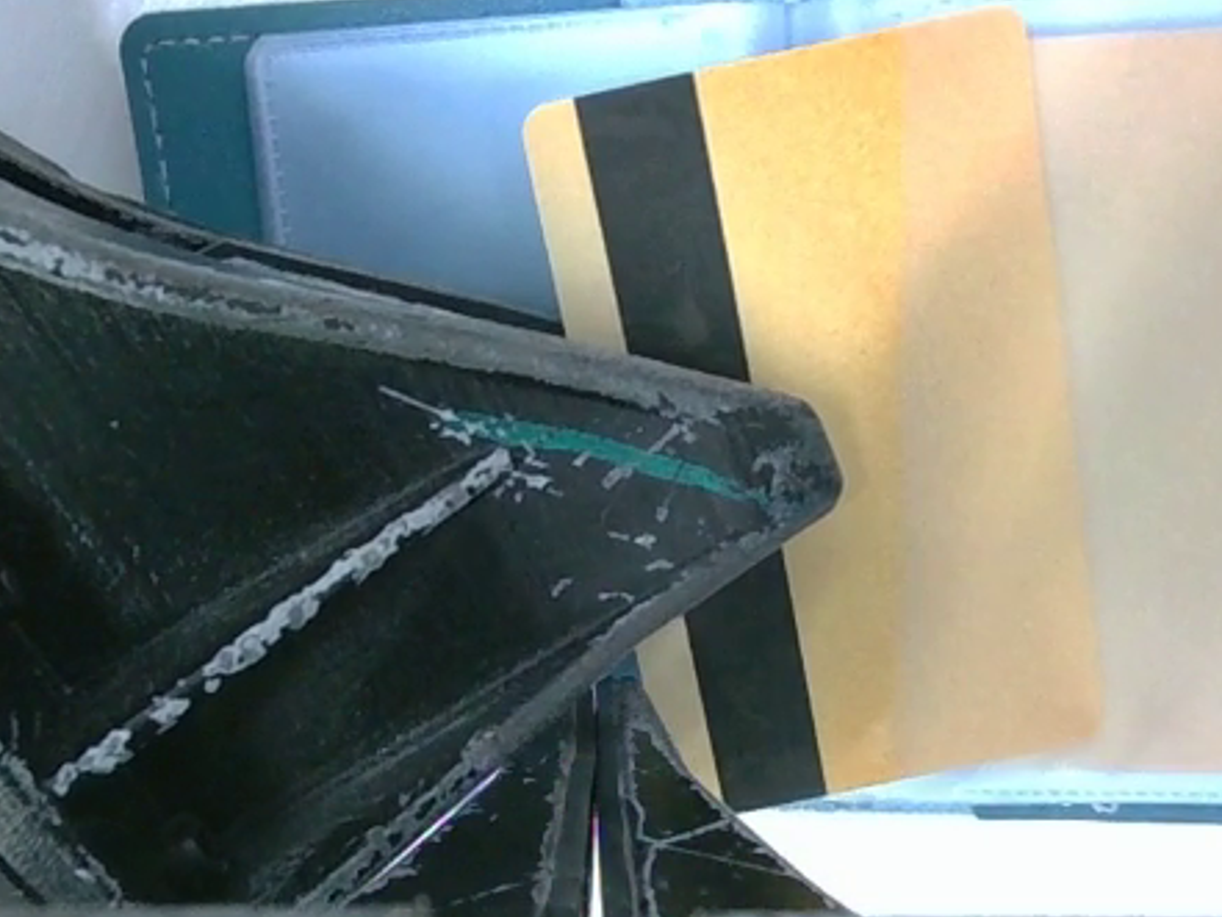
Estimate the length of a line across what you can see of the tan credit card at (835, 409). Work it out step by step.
True size ~ 8.7 cm
Edge pixels: (771, 55), (902, 778)
Apparent size = sqrt((902 - 771)**2 + (778 - 55)**2) = 735 px
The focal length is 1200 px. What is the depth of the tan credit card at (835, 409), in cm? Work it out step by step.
Distance from the camera = focal length * true size / apparent size = 1200 * 8.7 / 735 = 14.2 cm
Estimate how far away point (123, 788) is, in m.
0.098
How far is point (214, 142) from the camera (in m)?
0.146
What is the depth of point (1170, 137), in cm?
12.7
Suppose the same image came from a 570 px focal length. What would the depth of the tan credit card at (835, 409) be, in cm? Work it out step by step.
Distance from the camera = focal length * true size / apparent size = 570 * 8.7 / 735 = 6.7 cm
